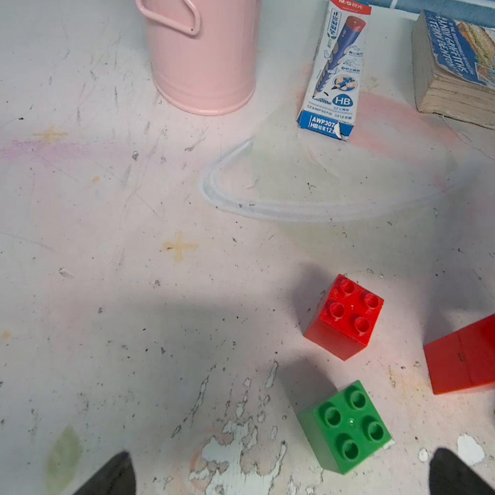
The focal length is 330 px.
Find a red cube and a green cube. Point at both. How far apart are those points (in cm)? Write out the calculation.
Red cube: at (339, 330), depth: about 19.1 cm
Green cube: at (345, 429), depth: about 16.8 cm
Difference in the image plane: about 4.3 cm
Depth difference = 19.1 - 16.8 = 2.3 cm
Straight-line distance = sqrt(difference in the image plane^2 + depth difference^2) = sqrt(4.3^2 + 2.3^2) = 4.9 cm
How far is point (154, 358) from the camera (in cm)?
20.5
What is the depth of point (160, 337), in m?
0.21
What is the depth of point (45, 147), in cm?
25.4
